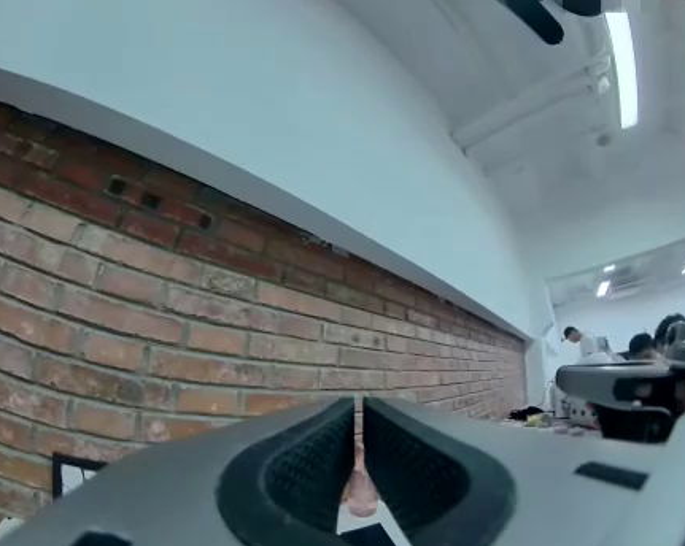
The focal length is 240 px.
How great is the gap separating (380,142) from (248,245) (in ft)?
1.966

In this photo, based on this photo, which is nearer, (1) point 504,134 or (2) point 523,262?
(1) point 504,134

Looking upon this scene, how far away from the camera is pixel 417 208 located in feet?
2.707

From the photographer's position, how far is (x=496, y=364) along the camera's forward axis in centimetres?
142.6

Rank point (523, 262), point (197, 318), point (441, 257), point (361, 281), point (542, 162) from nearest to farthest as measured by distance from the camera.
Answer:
point (197, 318)
point (361, 281)
point (441, 257)
point (542, 162)
point (523, 262)

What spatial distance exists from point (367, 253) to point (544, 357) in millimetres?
2650

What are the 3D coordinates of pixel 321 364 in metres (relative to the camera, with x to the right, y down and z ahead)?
(-0.052, 0.224, 0.562)

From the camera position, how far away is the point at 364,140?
72.1 centimetres

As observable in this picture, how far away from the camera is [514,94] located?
1.574 meters

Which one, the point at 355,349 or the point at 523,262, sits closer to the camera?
the point at 355,349

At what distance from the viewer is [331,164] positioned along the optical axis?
0.574 metres

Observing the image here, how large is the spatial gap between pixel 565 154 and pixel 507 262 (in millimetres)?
1584

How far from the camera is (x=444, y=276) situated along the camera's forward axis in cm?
82.2

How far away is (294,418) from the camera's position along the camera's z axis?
0.271 ft

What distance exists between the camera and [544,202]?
2.577 meters

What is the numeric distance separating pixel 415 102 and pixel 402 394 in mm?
1618

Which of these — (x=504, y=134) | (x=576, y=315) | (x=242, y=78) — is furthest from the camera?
(x=576, y=315)

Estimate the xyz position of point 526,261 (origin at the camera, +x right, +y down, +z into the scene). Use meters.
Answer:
(2.303, -0.161, 2.528)

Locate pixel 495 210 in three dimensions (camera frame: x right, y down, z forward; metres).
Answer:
(1.458, -0.613, 2.013)

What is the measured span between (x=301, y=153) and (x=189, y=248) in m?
0.318

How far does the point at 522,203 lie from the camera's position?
2630 mm

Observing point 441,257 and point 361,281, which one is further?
point 441,257

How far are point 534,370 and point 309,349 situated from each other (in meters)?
2.724
